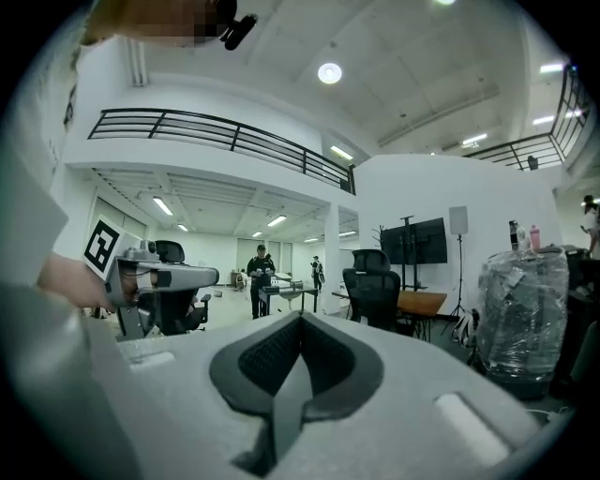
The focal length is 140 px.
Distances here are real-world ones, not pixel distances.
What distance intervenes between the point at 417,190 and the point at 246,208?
3940 mm

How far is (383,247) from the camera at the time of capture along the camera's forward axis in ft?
8.067

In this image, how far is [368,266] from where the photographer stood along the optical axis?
3.105ft

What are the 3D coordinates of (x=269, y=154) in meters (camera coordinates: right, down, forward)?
(-0.648, -1.719, 2.554)

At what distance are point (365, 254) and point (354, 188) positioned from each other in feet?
10.264

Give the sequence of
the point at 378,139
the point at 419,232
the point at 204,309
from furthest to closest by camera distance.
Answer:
1. the point at 378,139
2. the point at 419,232
3. the point at 204,309

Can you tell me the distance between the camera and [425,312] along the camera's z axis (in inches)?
25.57

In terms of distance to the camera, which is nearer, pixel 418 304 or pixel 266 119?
pixel 418 304

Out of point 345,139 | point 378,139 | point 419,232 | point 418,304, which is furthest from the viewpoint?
point 378,139

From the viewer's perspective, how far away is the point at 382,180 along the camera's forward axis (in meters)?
2.840

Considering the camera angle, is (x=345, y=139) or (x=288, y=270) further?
(x=288, y=270)

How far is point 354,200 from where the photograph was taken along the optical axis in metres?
3.398

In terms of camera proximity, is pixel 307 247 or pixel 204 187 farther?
pixel 307 247

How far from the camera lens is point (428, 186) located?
1.975 metres

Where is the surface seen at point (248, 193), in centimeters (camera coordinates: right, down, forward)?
(-116.8, -101.8, 293.4)

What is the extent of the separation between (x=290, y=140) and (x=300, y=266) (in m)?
5.202

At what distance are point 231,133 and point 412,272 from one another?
4.084m

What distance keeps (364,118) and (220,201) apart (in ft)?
18.882

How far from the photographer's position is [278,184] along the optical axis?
7.677 ft

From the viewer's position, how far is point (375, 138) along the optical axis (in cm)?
493.4

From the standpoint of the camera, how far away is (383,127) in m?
4.314

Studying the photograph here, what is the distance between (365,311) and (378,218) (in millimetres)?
2469

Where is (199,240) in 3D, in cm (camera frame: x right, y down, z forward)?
(-445.2, 3.8, 535.5)
